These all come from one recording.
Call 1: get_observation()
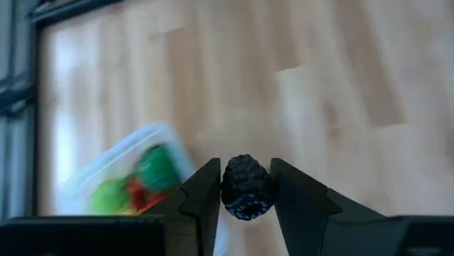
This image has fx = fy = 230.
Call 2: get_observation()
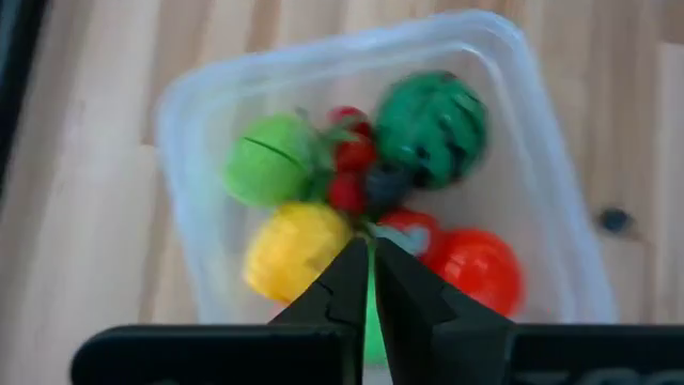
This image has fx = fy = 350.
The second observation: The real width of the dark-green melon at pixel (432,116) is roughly 0.059 metres.
